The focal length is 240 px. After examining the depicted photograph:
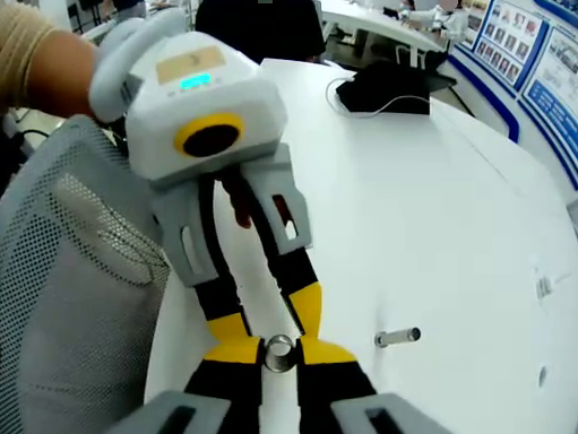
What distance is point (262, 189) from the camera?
0.134m

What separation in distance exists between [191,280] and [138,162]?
0.071 meters

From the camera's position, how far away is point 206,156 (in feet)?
0.313

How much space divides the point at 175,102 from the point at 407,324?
26.0 centimetres

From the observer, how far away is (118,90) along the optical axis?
6.7cm

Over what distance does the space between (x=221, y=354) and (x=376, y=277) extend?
0.194m

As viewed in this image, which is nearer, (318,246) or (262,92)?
(262,92)

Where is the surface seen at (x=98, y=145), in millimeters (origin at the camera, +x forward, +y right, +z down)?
(143, -155, -61)

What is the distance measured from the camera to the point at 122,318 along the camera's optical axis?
207 millimetres

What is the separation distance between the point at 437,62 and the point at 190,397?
8.767 ft

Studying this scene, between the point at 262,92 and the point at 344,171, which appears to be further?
the point at 344,171

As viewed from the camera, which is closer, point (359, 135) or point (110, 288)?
point (110, 288)

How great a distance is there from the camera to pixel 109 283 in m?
0.208

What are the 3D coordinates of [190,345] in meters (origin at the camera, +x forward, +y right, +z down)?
(0.178, -0.088, 0.115)

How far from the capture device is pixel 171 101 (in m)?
0.064

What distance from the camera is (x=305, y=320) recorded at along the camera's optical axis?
0.133 metres

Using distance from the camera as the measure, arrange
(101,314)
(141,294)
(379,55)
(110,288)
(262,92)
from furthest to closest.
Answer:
(379,55) → (141,294) → (110,288) → (101,314) → (262,92)

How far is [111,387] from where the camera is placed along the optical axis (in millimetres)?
145

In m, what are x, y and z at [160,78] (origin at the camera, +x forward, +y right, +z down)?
(0.064, -0.045, -0.049)

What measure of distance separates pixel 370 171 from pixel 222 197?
199mm

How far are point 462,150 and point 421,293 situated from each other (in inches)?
13.91

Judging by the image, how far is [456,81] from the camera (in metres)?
0.333

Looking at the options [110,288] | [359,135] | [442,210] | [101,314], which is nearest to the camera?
[101,314]
